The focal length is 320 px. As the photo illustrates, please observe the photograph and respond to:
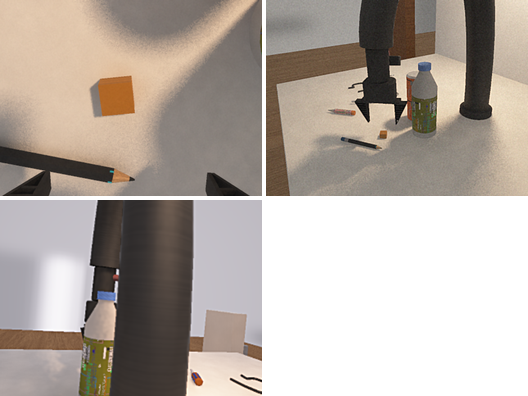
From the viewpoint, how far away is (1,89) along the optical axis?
0.575 ft

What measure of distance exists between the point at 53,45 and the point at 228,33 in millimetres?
92

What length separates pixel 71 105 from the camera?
0.18m

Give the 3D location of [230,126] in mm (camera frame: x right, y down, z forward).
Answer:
(57, 17, 182)

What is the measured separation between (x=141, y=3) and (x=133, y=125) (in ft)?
0.22

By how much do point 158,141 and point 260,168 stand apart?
65 millimetres

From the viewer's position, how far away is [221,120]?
0.594 ft

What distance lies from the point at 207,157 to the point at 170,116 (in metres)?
0.04

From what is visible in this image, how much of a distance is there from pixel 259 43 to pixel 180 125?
2.40 inches

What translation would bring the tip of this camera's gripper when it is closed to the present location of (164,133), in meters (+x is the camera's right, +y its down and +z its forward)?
(0.020, -0.013, 0.053)

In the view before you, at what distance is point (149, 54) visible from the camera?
6.64 inches

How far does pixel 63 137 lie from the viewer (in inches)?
7.26

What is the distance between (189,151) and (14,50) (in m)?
0.11

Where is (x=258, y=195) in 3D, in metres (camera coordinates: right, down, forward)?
(0.079, 0.061, 0.197)

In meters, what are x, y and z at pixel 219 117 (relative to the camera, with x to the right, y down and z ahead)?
(0.050, 0.011, 0.180)

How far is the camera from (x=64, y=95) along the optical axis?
0.578 ft

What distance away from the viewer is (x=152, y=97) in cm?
17.6

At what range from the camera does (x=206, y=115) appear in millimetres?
180

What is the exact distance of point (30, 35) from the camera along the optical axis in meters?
0.17
